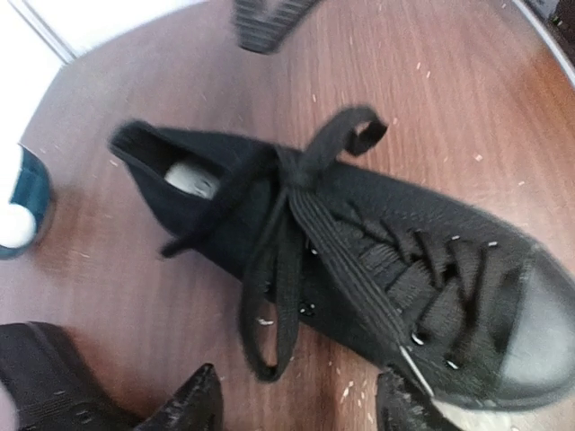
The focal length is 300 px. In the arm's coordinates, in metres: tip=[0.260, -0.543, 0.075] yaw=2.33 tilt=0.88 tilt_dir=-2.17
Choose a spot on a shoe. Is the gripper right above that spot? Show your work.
Shoe: at (377, 243)
Going straight down, the gripper lands at: (324, 372)
Error right in the image ≈ 0.029 m
Error up in the image ≈ 0.050 m
Image right, in the arm's axes = (cos(yaw), sin(yaw)) = (cos(2.33), sin(2.33)) = (-0.688, 0.725)
Image up, in the arm's axes = (-sin(yaw), cos(yaw)) = (-0.725, -0.688)
Move = error right × image right + error up × image up = 0.029 × (-0.688, 0.725) + 0.050 × (-0.725, -0.688) = (-0.056, -0.013) m
Goal = tip + move = (0.260, -0.543) + (-0.056, -0.013) = (0.204, -0.556) m
Length of the move = √((-0.056)² + (-0.013)²) = 0.057 m
Lined up (within 0.02 m)? 0.057 ≥ 0.02, so no
